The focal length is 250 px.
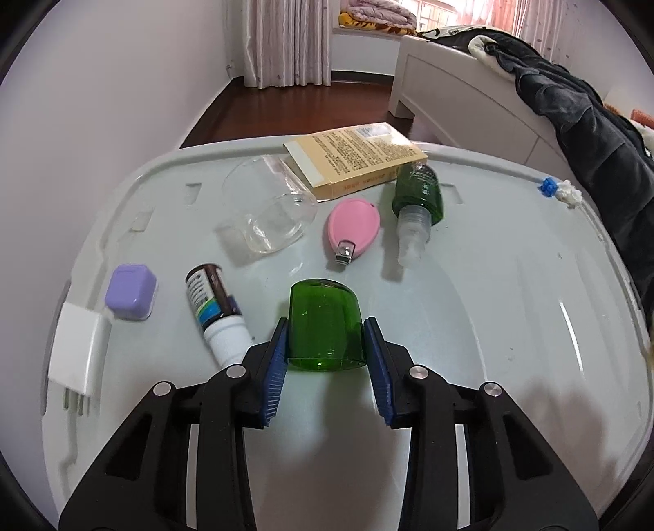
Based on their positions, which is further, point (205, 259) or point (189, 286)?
point (205, 259)

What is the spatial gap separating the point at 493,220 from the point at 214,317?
22.8 centimetres

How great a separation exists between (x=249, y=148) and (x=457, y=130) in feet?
2.53

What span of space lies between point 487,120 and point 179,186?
75.0 centimetres

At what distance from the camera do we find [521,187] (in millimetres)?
230

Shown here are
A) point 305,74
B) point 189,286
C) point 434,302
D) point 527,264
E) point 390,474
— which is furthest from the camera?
point 305,74

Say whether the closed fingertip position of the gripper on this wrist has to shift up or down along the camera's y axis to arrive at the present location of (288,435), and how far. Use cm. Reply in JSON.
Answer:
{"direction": "down", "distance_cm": 4.6}

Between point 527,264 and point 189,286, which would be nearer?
point 189,286

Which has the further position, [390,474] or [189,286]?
[189,286]

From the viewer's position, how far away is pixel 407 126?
1.09m

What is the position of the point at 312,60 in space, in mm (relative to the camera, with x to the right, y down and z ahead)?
(-104, -1333, 1227)

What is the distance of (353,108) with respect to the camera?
119.0 cm

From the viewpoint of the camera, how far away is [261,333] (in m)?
0.13

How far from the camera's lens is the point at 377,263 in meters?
0.16

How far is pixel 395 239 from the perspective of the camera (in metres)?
0.17

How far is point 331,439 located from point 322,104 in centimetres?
148.8

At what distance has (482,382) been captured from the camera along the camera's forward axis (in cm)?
11.5

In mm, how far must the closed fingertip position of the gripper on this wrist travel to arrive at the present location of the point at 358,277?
39

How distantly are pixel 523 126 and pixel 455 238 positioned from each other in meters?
0.53

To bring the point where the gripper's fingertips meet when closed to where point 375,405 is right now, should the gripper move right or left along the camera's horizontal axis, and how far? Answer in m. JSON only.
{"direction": "right", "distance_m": 0.024}

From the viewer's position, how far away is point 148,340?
0.12m

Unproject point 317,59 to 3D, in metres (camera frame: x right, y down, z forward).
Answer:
(-0.074, -1.326, 1.218)

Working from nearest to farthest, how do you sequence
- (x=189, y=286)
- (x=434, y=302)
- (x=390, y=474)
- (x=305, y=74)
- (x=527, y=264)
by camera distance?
1. (x=390, y=474)
2. (x=189, y=286)
3. (x=434, y=302)
4. (x=527, y=264)
5. (x=305, y=74)

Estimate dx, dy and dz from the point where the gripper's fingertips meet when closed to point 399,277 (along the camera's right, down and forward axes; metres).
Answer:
(0.044, -0.027, 0.022)

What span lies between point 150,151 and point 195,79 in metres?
0.52

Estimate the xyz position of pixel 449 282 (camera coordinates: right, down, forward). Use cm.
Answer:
(7.9, 1.1, 15.2)

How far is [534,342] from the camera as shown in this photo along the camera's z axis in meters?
0.13
